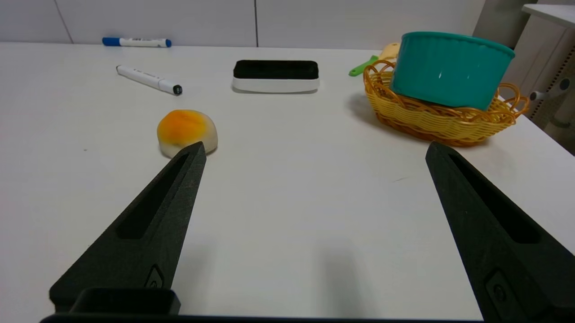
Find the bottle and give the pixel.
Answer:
bottle not found
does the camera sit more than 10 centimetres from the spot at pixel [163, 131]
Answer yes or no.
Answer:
yes
